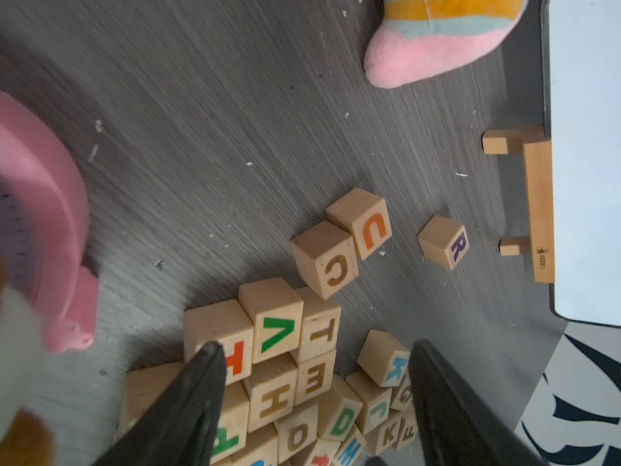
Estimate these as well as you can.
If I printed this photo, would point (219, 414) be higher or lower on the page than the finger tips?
In the photo, point (219, 414) appears lower than the finger tips.
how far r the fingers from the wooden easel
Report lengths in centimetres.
Looks like 26.0 cm.
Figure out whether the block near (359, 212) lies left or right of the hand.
I'd say right.
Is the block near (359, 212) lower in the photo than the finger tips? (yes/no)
No.
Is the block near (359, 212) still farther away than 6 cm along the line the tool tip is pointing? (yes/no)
yes
